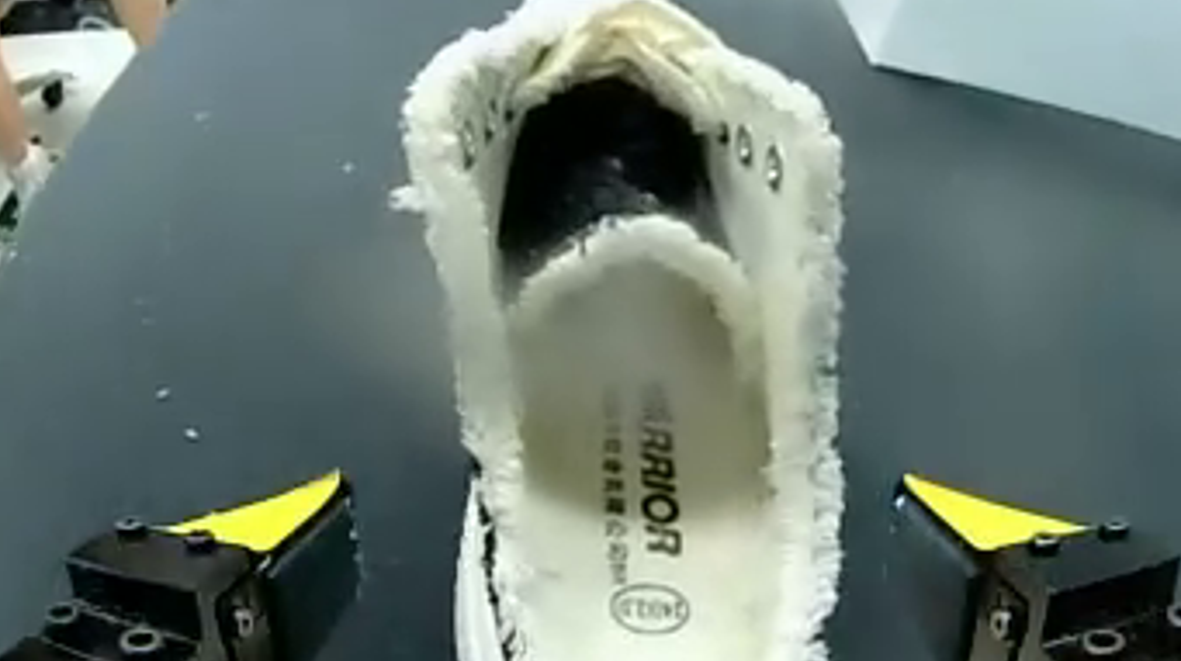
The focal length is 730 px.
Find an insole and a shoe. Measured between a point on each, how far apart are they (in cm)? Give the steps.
Insole: at (645, 531), depth ≈ 15.4 cm
Shoe: at (621, 192), depth ≈ 16.4 cm
Gap across the image ≈ 7.6 cm
Depth gap = 16.4 − 15.4 = 1.0 cm
Straight-line distance = √(gap across the image² + depth gap²) = √(7.6² + 1.0²) = 7.7 cm
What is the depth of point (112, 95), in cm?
26.7
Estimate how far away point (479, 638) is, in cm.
13.6
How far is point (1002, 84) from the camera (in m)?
0.38
